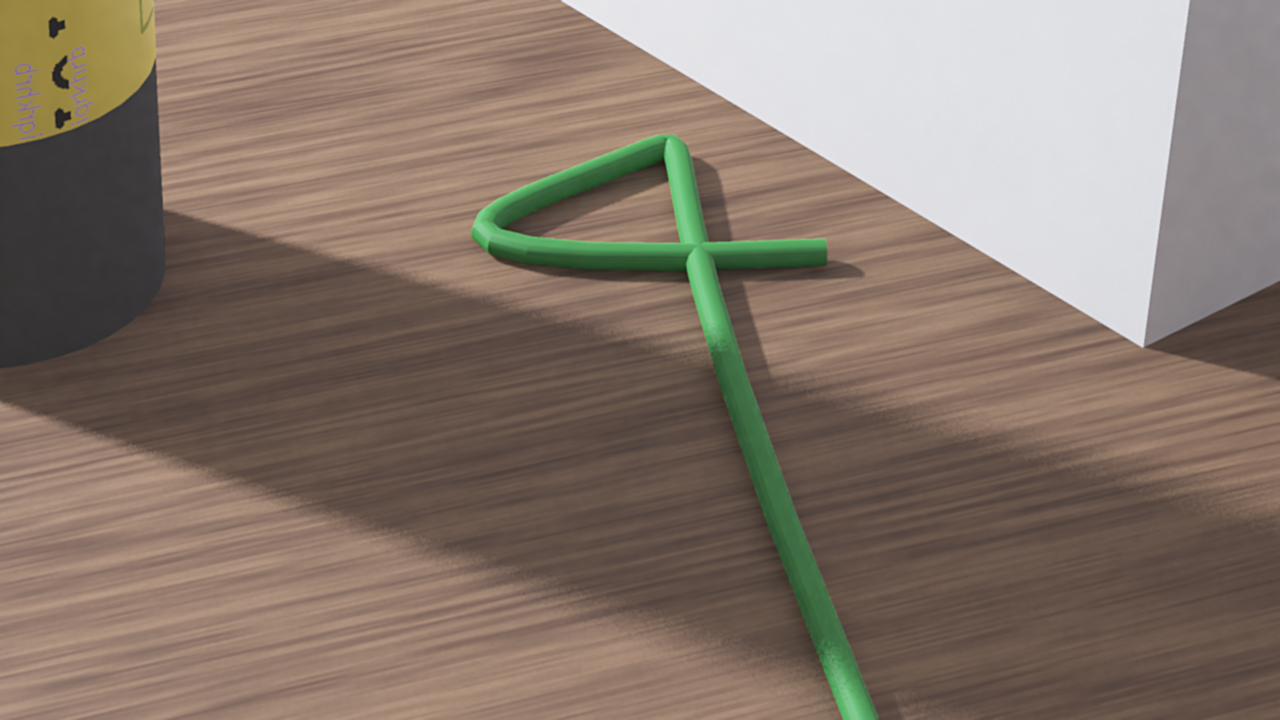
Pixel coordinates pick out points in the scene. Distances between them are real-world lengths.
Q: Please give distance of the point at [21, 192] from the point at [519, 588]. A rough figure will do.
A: 10 centimetres
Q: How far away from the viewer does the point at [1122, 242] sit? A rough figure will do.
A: 57 centimetres
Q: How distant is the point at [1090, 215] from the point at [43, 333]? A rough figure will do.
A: 17 centimetres
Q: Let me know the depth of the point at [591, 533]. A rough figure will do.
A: 52 centimetres
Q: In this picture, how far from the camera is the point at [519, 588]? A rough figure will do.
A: 51 centimetres
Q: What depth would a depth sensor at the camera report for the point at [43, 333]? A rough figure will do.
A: 55 centimetres
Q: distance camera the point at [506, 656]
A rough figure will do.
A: 50 centimetres
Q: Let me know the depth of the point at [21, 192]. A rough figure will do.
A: 54 centimetres
